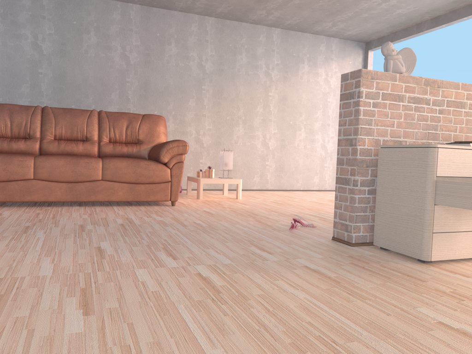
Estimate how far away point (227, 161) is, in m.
4.996
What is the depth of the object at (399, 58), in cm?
260.8
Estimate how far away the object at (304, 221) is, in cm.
312.7
